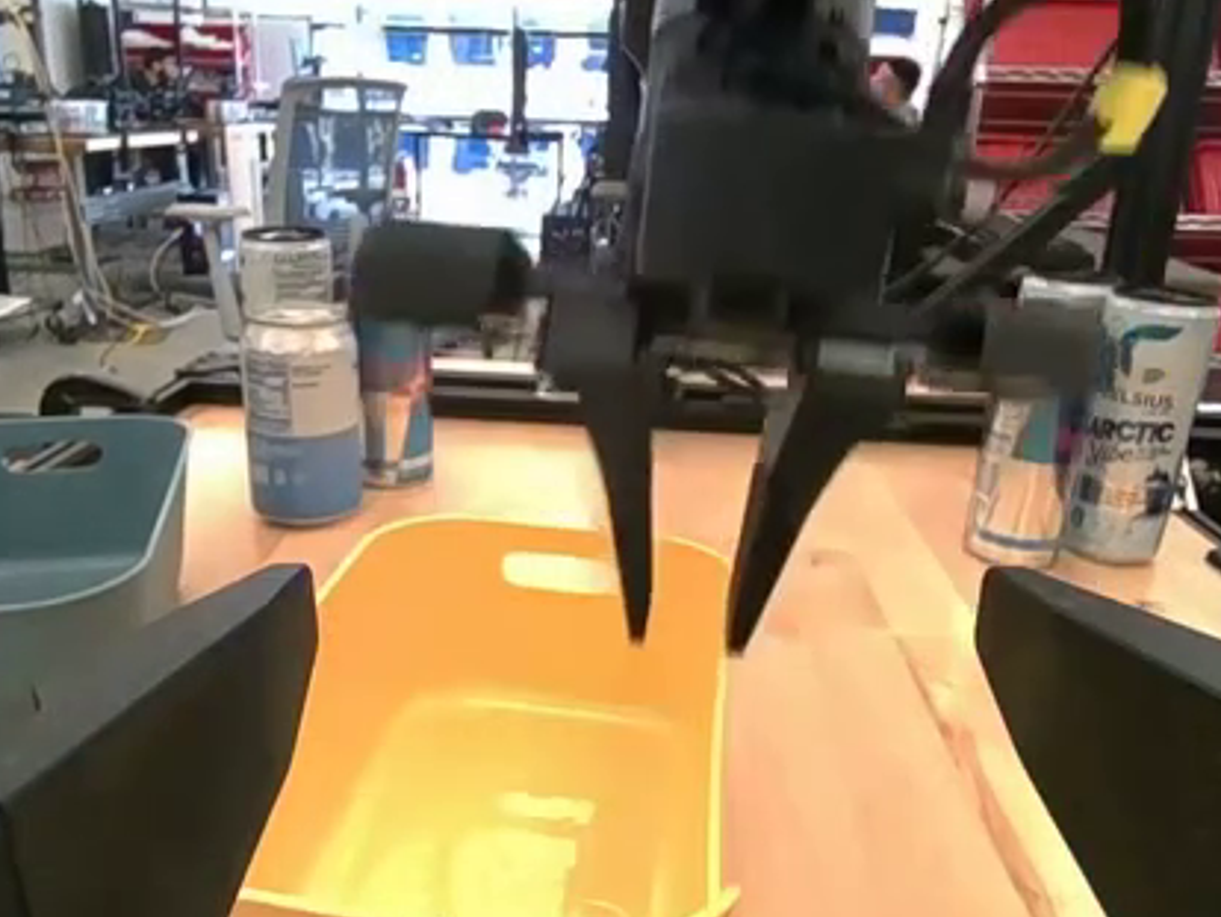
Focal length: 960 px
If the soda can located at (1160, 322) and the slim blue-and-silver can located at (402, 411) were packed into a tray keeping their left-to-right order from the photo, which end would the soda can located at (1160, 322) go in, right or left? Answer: Right.
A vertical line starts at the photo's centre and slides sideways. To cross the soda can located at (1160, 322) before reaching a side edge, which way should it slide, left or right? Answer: Right.
